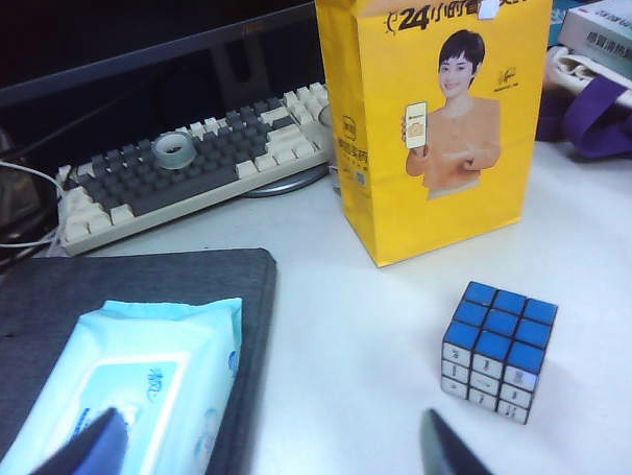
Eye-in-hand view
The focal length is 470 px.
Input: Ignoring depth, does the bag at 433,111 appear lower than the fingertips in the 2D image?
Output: No.
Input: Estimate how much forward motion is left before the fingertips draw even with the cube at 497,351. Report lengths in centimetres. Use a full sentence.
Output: Moving straight along its axis, the tool tip reaches the level of the cube at 497,351 after 15.2 centimetres.
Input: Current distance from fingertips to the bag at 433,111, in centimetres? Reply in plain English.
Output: Straight-line range from the fingertips to the bag at 433,111: 30.9 centimetres.
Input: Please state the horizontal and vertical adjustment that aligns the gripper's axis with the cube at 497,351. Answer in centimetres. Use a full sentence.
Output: To center the cube at 497,351 on the tool axis, the gripper moves 11.8 centimetres right and 12.7 centimetres down.
